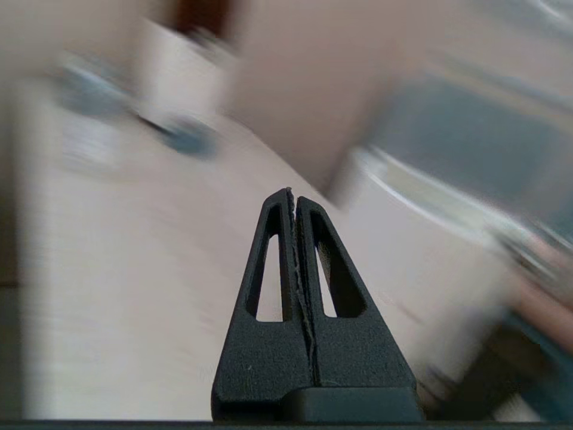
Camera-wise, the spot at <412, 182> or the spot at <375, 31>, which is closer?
Between the spot at <375, 31> and the spot at <412, 182>, the nearer to the camera turns out to be the spot at <412, 182>.
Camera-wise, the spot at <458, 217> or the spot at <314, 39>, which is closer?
Between the spot at <314, 39> and the spot at <458, 217>, the nearer to the camera turns out to be the spot at <458, 217>.
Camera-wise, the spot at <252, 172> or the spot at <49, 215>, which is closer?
Between the spot at <49, 215> and the spot at <252, 172>, the nearer to the camera turns out to be the spot at <49, 215>.
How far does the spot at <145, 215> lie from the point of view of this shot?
From the viewpoint of this photo, the spot at <145, 215> is 64.1cm away.
